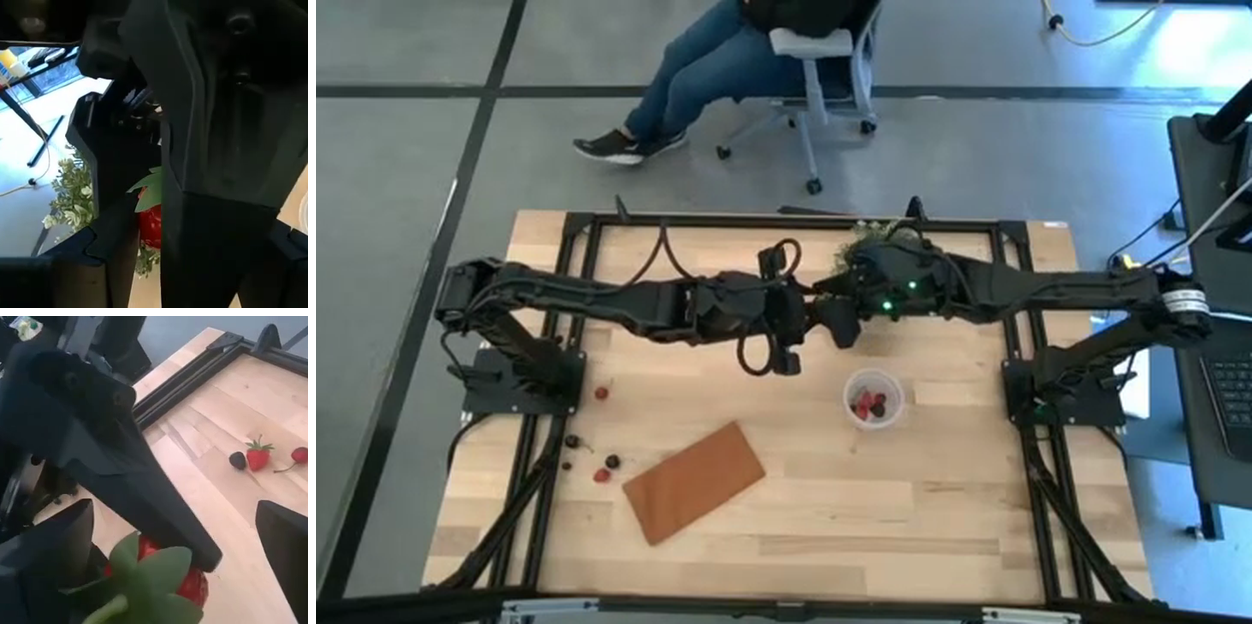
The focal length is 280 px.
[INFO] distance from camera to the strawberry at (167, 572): 73 mm.
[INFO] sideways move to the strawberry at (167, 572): Left 7 mm.
